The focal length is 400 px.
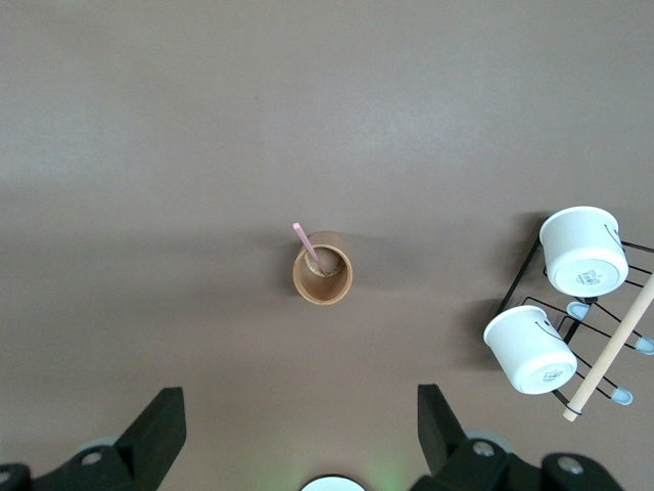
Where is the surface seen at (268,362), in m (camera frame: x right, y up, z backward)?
(-0.106, -0.199, -0.682)

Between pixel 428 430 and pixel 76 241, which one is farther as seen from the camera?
pixel 76 241

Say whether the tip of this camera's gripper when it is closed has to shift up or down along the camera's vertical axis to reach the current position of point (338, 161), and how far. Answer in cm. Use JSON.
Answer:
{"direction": "up", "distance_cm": 19.3}

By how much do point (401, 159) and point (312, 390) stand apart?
418 mm

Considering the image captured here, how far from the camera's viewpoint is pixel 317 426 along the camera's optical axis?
0.70 m

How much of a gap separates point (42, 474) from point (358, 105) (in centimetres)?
87.8

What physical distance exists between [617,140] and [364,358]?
1.717ft

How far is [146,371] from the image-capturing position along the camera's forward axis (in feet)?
2.27

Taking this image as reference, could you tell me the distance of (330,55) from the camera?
0.58m

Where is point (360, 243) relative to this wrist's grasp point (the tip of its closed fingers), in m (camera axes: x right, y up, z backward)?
(0.060, 0.065, -0.473)

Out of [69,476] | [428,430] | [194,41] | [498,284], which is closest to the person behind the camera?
[69,476]

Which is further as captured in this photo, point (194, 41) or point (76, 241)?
point (76, 241)

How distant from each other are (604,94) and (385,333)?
49.5 centimetres

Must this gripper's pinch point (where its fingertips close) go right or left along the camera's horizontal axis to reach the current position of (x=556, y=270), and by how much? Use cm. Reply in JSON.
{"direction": "right", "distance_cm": 30.1}

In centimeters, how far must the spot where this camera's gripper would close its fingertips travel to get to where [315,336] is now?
51.5

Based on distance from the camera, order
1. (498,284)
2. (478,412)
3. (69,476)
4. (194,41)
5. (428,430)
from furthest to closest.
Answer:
(478,412)
(498,284)
(194,41)
(428,430)
(69,476)

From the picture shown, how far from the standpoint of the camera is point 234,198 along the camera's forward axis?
627mm

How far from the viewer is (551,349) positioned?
0.49 m

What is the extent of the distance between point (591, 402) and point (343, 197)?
1.834ft

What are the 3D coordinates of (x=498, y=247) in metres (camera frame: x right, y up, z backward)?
(0.271, 0.000, -0.633)

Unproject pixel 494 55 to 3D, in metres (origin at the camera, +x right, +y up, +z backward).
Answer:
(0.242, 0.281, -0.576)

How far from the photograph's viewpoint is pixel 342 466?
72.0 centimetres

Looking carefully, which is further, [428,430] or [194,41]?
[194,41]

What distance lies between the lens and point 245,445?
28.22 inches

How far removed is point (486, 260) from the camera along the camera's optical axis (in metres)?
0.64

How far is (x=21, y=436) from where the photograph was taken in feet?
2.37

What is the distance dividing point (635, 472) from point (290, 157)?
82.0 centimetres
